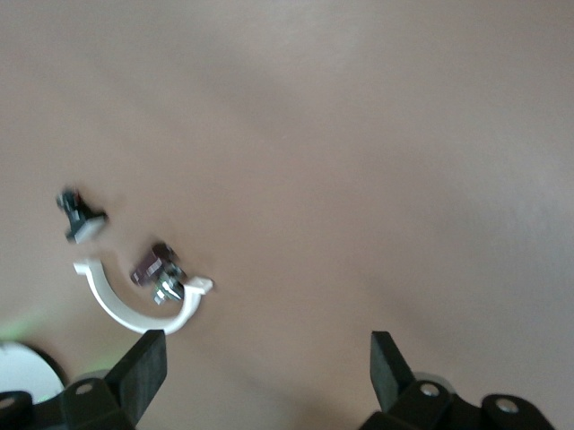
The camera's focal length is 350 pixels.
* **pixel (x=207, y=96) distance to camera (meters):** 0.37
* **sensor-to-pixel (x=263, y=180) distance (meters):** 0.39
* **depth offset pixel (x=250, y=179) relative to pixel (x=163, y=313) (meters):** -0.10
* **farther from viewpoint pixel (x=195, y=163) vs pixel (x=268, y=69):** pixel (x=195, y=163)
